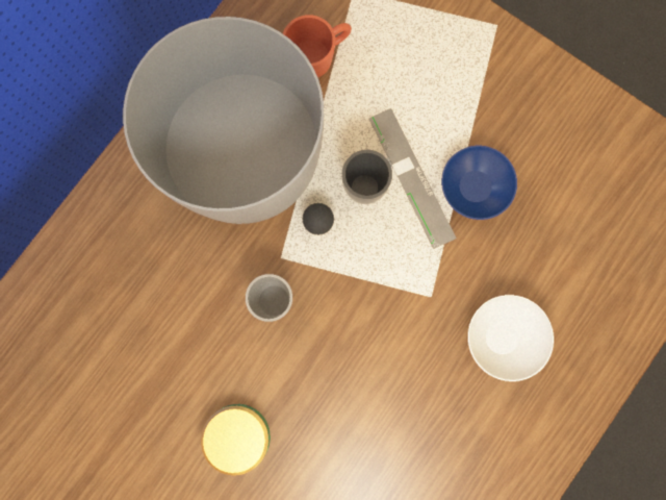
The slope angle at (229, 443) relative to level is 0°.
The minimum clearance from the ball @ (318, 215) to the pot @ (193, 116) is 2 cm.
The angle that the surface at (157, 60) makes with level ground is 88°.
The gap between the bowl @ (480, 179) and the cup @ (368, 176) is 7 cm.
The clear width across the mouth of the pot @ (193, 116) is 23 cm.
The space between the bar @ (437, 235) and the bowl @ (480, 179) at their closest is 2 cm.
